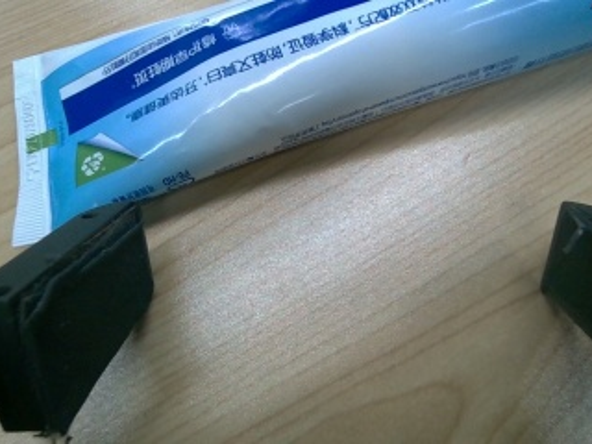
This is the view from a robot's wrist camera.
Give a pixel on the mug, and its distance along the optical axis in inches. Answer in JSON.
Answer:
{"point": null, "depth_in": null}
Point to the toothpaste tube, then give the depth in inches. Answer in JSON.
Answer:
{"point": [319, 84], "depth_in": 3.7}
